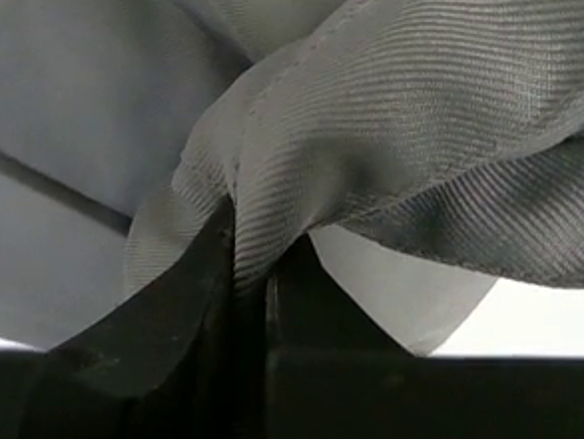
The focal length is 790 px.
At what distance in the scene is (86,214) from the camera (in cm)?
24.4

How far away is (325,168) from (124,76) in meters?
0.124

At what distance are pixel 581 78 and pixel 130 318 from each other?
0.245ft

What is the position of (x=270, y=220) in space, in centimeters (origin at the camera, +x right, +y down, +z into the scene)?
(-0.3, 0.0, 12.0)

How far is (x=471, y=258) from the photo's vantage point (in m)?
0.163

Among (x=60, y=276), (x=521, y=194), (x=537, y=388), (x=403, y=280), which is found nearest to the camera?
(x=537, y=388)

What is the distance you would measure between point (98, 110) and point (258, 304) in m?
0.153

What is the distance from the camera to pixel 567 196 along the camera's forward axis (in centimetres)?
15.6

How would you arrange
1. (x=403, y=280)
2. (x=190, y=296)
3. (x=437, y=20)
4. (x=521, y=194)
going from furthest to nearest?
1. (x=403, y=280)
2. (x=521, y=194)
3. (x=437, y=20)
4. (x=190, y=296)

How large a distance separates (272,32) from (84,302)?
105 millimetres

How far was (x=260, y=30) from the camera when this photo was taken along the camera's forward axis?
0.754 feet

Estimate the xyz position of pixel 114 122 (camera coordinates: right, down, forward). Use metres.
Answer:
(-0.053, -0.029, 0.234)

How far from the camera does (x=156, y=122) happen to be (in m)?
0.236

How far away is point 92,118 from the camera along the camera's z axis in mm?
232

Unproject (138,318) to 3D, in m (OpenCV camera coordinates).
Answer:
(-0.017, 0.011, 0.090)

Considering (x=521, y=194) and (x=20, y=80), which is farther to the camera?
(x=20, y=80)

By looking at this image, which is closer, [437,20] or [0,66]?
[437,20]

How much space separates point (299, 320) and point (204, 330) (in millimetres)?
11

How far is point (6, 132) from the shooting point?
0.746ft

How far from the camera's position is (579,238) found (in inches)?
6.17

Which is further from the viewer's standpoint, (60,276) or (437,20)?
(60,276)

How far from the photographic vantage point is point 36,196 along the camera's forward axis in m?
0.238
